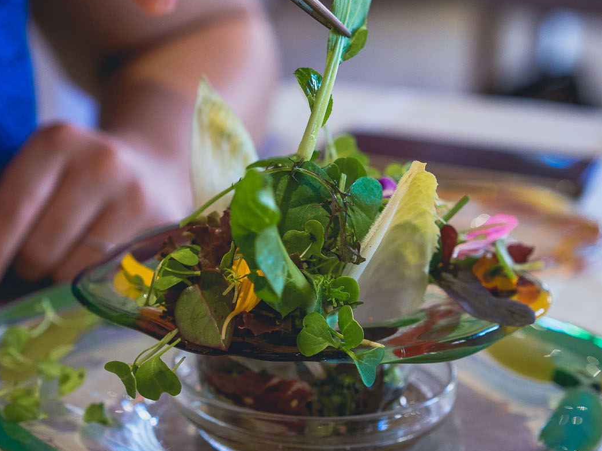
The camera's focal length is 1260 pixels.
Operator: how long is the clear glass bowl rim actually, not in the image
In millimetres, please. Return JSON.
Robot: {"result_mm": 108}
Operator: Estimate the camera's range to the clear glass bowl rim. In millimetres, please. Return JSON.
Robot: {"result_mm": 467}
